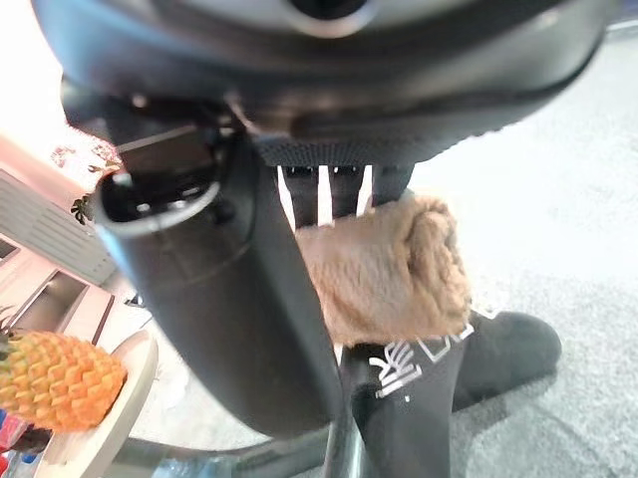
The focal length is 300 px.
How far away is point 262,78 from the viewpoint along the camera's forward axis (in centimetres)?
4.7

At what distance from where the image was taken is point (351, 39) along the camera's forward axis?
1.70 inches

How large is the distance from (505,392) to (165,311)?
49.8 centimetres

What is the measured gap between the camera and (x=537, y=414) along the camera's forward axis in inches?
14.99

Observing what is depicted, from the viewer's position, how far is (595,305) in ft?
1.379

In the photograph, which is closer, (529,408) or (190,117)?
(190,117)

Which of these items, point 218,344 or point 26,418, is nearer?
point 218,344

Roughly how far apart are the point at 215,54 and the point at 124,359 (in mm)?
442

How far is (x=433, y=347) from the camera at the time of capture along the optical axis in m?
0.178

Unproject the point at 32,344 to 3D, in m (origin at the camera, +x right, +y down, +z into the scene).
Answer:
(-0.303, 0.106, 0.321)

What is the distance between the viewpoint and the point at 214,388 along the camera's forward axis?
0.261 feet

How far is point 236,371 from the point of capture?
7.6cm

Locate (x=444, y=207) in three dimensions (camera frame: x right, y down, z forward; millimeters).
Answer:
(61, -18, 145)

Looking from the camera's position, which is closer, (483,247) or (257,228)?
(257,228)

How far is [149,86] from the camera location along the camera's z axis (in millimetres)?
48

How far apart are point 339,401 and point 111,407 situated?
376 mm

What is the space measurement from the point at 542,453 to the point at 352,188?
43.8 centimetres
